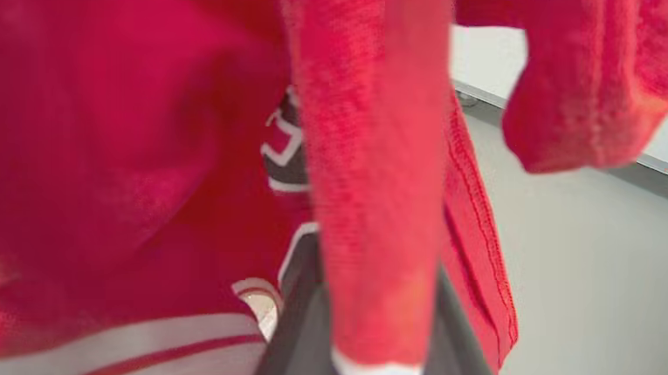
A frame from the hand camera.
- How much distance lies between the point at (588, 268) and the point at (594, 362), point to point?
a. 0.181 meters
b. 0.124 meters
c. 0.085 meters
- b
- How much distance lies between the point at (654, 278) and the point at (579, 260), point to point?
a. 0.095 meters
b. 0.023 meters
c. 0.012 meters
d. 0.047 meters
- a
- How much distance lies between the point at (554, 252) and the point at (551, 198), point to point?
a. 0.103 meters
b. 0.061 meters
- a
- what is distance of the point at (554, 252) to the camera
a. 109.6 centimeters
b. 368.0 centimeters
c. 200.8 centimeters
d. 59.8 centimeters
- d
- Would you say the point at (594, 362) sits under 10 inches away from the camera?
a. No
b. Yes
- a
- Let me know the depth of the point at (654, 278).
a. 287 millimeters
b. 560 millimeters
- b
